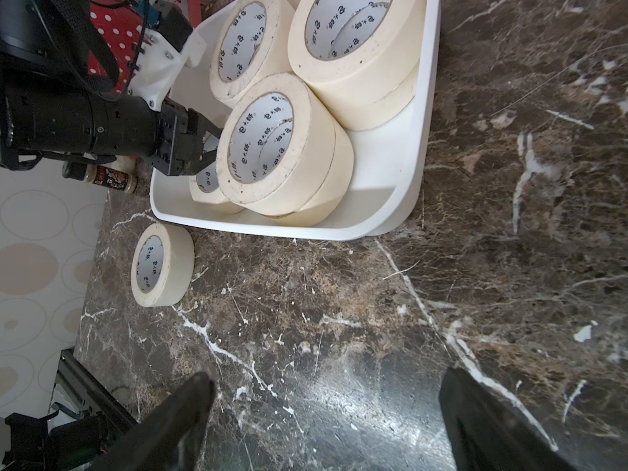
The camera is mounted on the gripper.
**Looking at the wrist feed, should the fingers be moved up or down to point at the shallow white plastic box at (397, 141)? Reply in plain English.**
Move the hand up.

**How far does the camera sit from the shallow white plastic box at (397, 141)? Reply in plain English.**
Maybe 24.7 centimeters.

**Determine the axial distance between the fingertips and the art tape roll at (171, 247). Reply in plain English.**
Approximately 26.0 centimeters.

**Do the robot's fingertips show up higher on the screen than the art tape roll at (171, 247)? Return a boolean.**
False.

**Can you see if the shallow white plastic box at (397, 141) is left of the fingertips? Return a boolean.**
false

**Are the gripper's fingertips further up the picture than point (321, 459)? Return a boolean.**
True.

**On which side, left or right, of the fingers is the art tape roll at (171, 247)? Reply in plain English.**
Left, as far as I can tell.

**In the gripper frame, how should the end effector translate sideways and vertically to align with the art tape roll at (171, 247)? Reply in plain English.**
The gripper should go 22.5 centimeters to the left and 9.5 centimeters down.

